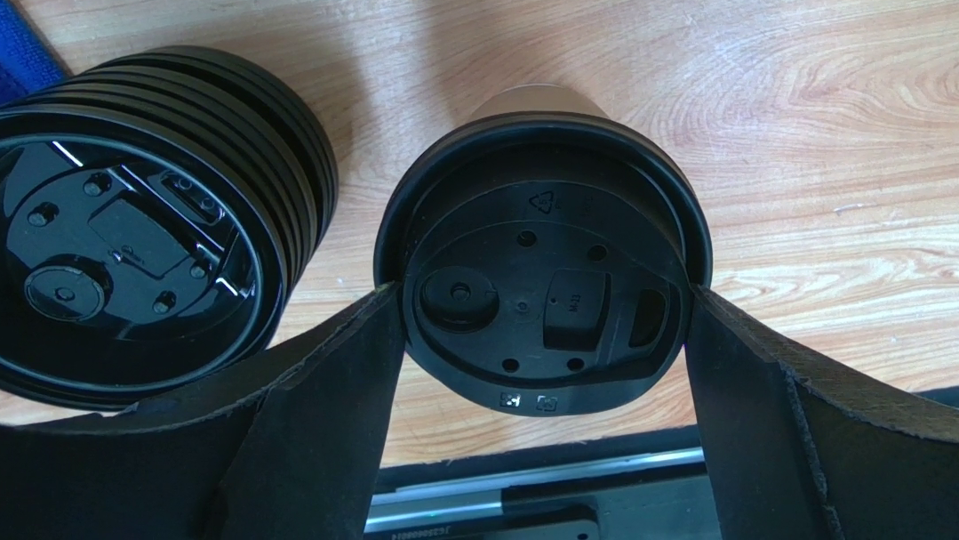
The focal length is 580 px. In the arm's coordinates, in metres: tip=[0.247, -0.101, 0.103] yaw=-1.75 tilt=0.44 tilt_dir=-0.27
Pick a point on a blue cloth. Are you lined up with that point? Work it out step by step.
Blue cloth: at (16, 69)
Spot straight below the gripper: (544, 298)
Offset right in the image ≈ -0.183 m
Offset up in the image ≈ 0.042 m
Image right, in the arm's axes = (cos(yaw), sin(yaw)) = (cos(-1.75), sin(-1.75)) = (-0.178, -0.984)
Image up, in the arm's axes = (-sin(yaw), cos(yaw)) = (0.984, -0.178)
Move = offset right * image right + offset up * image up = -0.183 * (-0.178, -0.984) + 0.042 * (0.984, -0.178) = (0.074, 0.173) m
New position = tip + move = (0.247, -0.101) + (0.074, 0.173) = (0.321, 0.072) m
Length of the move = sqrt(0.074^2 + 0.173^2) = 0.188 m
Lined up (within 0.02 m)? 0.188 >= 0.02, so no
